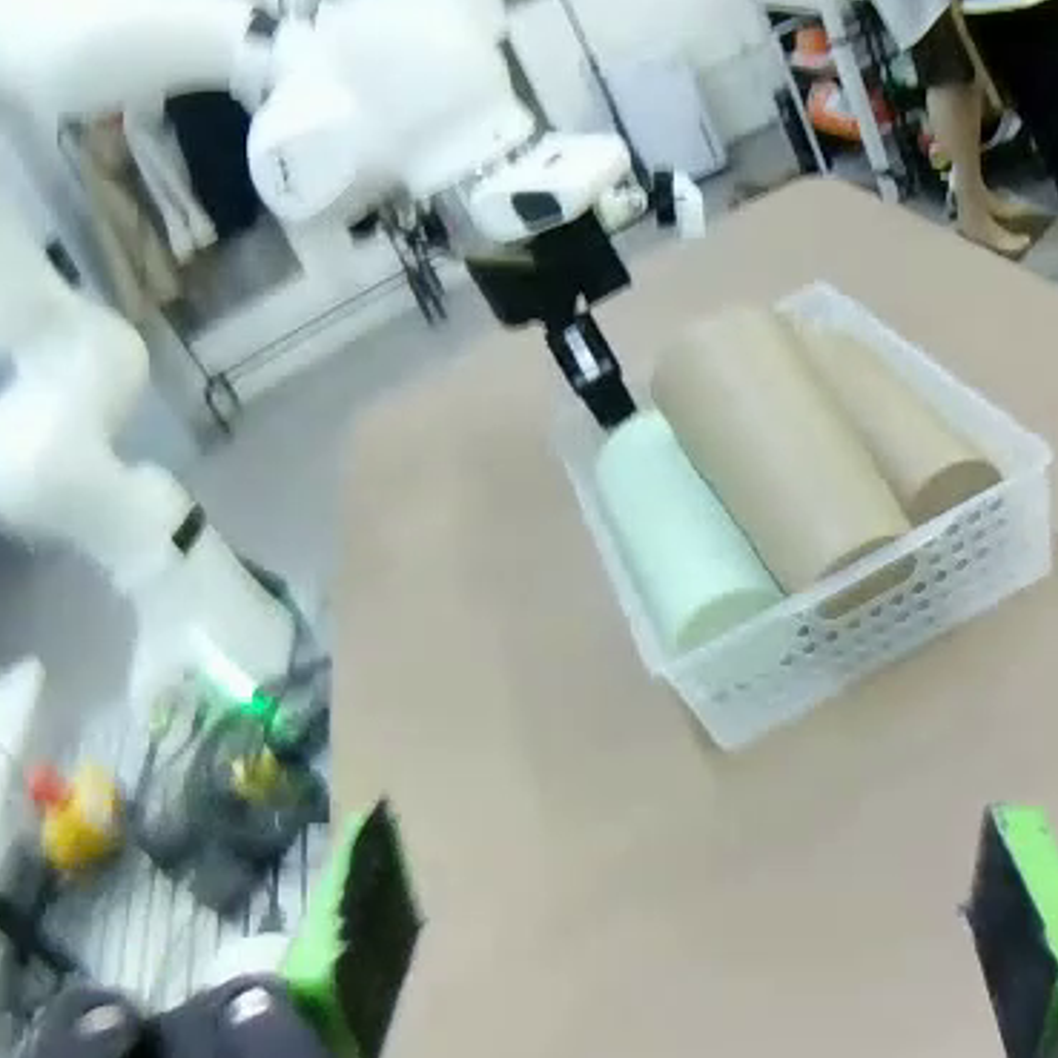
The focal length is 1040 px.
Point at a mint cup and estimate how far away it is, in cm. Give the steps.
Pixel: (683, 529)
Edges: (627, 559), (719, 501)
Size in the image = sqrt((719 - 627)^2 + (559 - 501)^2) = 109 px
Physical size ≈ 5.6 cm
Distance from the camera = focal length * physical size / size in the image = 1040 * 5.6 / 109 = 53.4 cm
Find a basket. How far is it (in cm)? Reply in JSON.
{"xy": [864, 640], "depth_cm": 48.7}
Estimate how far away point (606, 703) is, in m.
0.564
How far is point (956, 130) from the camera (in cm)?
241.9
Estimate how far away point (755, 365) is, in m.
0.513
